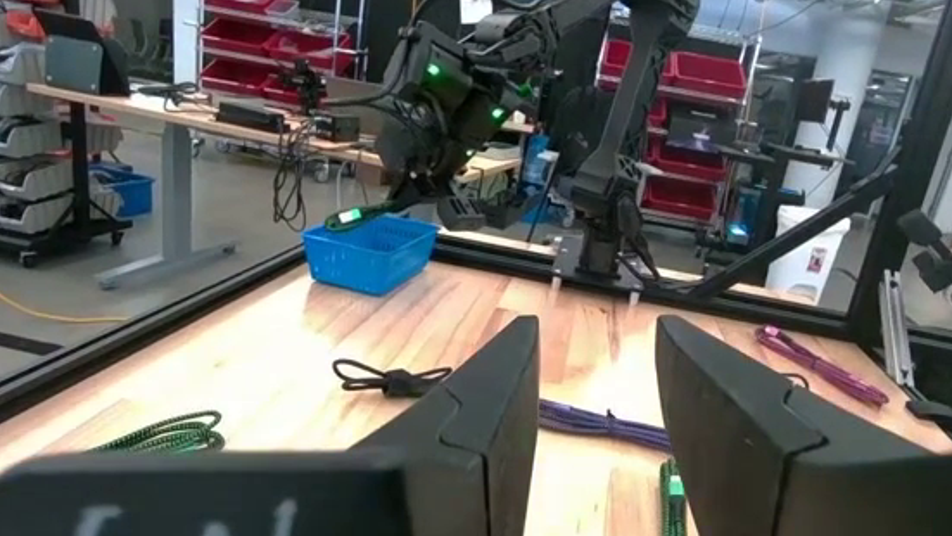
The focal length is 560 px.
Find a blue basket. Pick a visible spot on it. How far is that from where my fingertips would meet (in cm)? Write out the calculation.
Where the fingertips would meet: pixel (602, 345), depth ≈ 11.0 cm
Blue basket: pixel (367, 258), depth ≈ 60.9 cm
Ahead = object depth - fingertip depth = 60.9 - 11.0 = 49.9 cm
Right of the fingertips ≈ -21.0 cm
Down from the fingertips ≈ -0.7 cm
Straight-line distance = sqrt(ahead^2 + right^2 + down^2) = sqrt(49.9^2 + (-21.0)^2 + (-0.7)^2) = 54.1 cm
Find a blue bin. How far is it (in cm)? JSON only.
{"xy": [133, 187], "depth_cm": 294.6}
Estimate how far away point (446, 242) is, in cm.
81.8
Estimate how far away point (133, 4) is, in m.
4.661
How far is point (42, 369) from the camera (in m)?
0.385
